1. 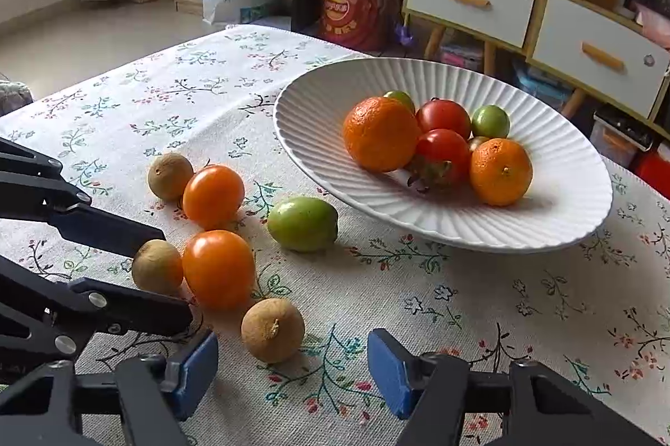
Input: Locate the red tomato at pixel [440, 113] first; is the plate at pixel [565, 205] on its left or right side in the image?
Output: right
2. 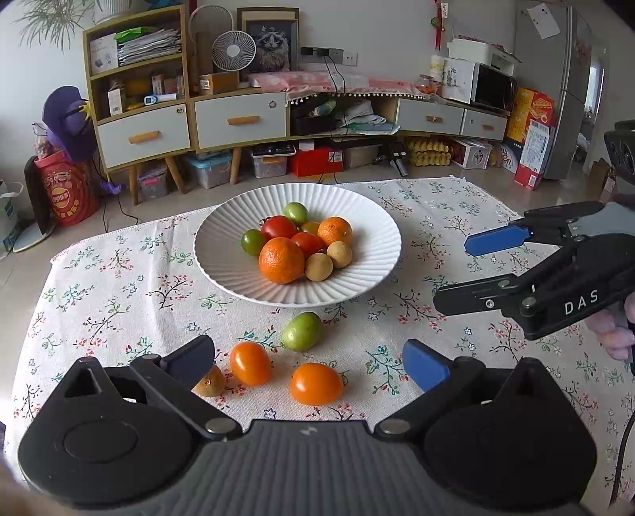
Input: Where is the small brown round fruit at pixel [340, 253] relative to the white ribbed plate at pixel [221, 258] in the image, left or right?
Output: right
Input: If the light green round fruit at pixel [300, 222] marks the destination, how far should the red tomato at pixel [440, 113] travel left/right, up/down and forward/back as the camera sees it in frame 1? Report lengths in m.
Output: left: 0.089, down: 0.071 and back: 0.047
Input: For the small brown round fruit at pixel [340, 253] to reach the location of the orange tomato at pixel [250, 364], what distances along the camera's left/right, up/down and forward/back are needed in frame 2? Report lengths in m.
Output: left: 0.071, down: 0.083 and back: 0.070
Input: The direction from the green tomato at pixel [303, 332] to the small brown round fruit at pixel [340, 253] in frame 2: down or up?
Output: up
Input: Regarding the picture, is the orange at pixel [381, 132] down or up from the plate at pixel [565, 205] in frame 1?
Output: up
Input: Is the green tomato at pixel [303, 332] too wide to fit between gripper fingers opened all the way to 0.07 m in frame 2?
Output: No
